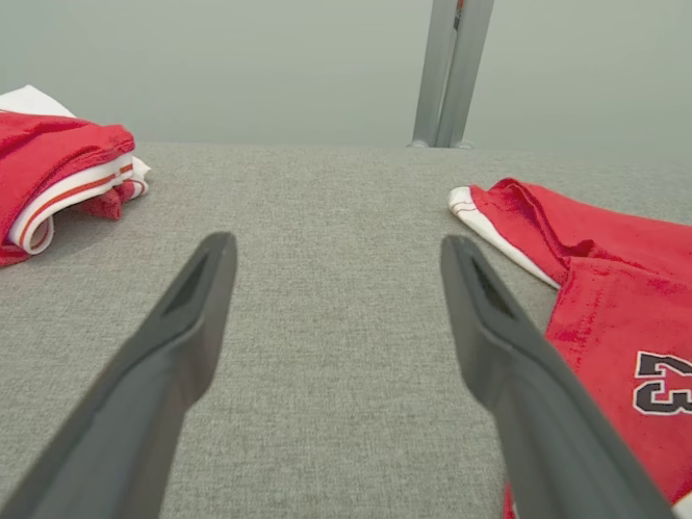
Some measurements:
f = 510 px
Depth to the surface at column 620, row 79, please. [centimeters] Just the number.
69.8
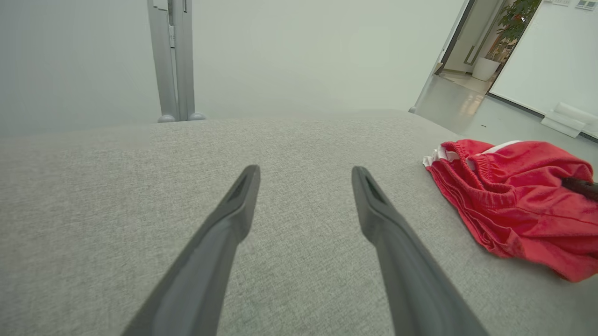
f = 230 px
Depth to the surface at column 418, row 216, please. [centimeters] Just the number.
22.2
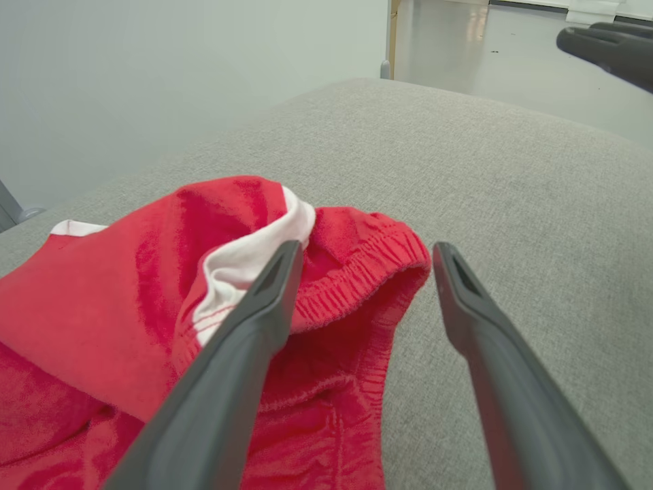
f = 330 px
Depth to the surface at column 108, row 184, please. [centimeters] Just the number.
30.6
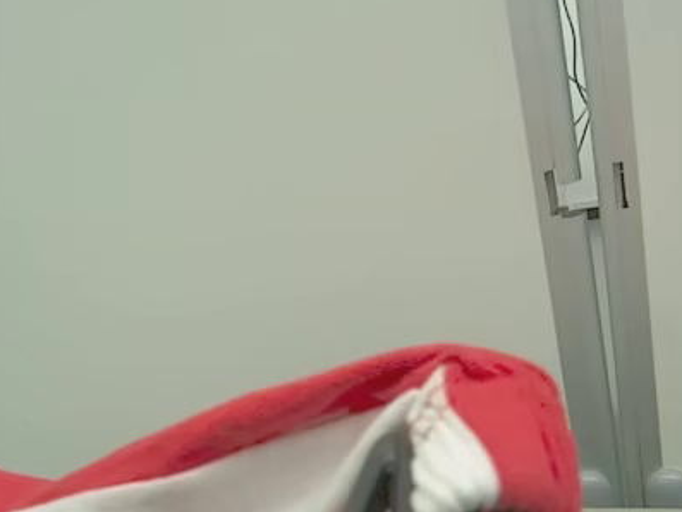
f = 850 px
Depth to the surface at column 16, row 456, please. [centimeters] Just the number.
100.2
